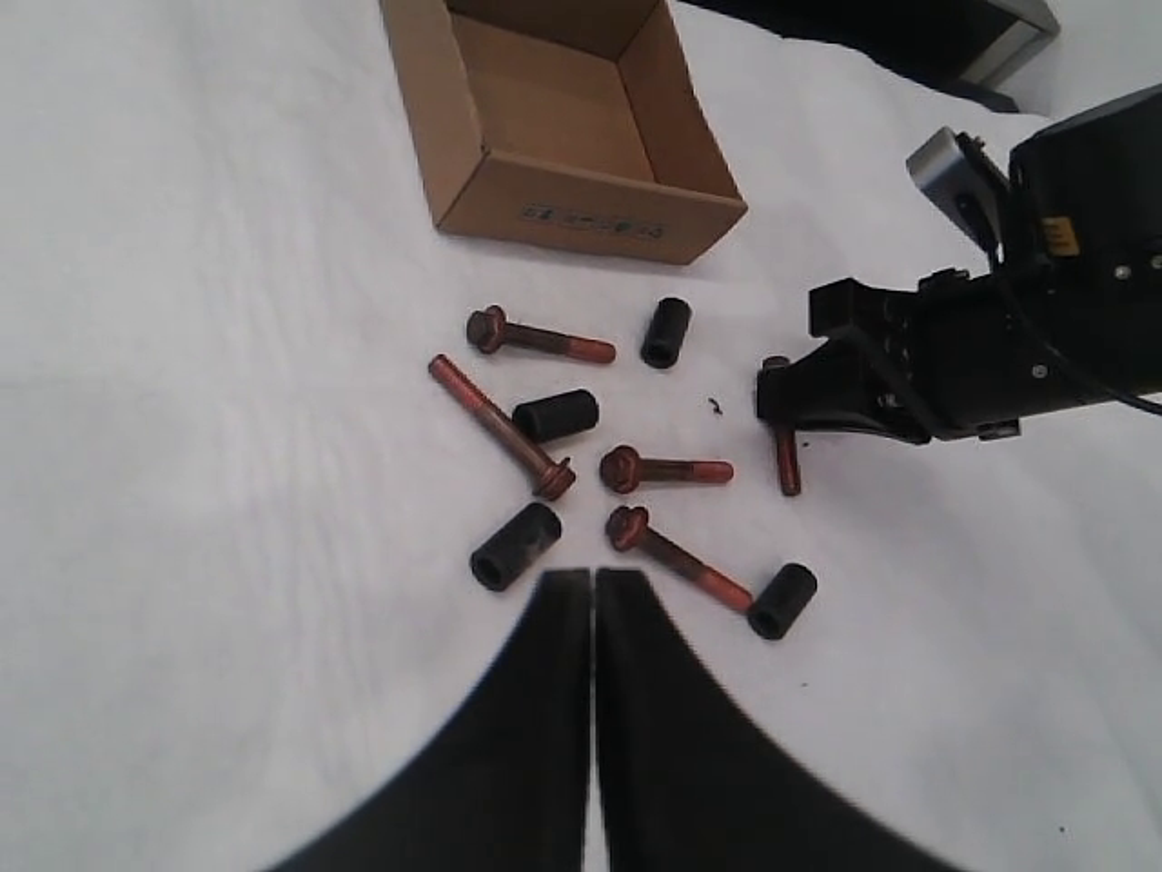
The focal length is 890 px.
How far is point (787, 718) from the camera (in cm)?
36.7
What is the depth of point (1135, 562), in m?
0.570
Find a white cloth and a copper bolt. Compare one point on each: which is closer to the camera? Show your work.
White cloth: at (247, 498), depth ≈ 29.2 cm
Copper bolt: at (554, 480), depth ≈ 34.4 cm
Compare the depths: 29.2 < 34.4
Closer: white cloth
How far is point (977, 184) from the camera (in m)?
0.332
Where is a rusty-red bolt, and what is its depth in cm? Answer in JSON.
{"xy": [623, 467], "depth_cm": 36.6}
